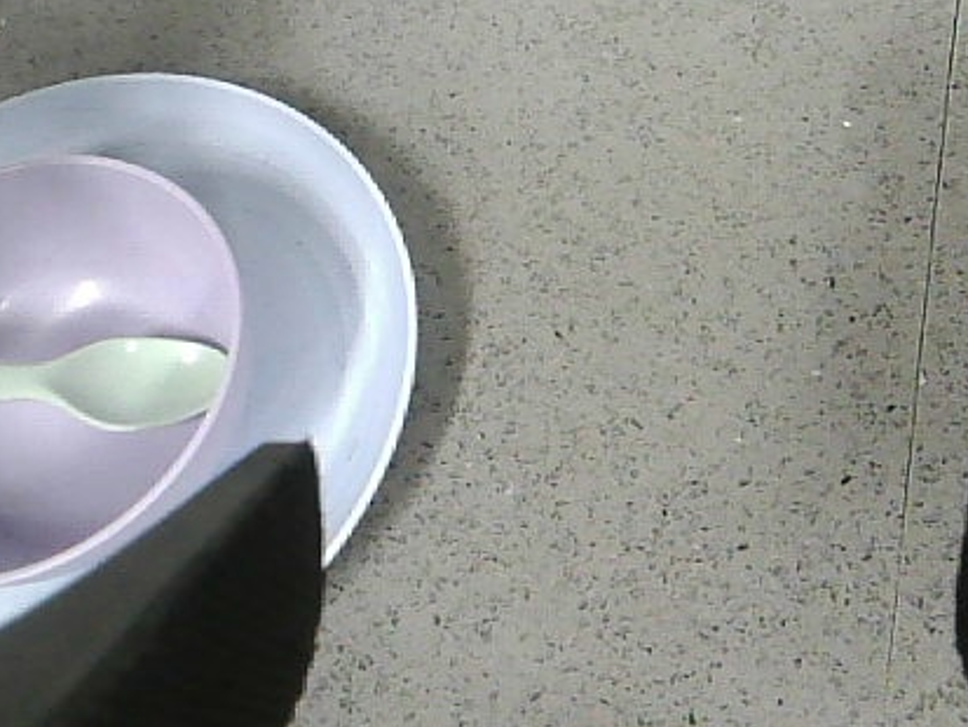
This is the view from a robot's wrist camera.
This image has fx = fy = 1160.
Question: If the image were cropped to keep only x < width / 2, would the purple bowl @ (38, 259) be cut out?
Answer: no

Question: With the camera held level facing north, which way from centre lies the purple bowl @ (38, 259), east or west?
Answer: west

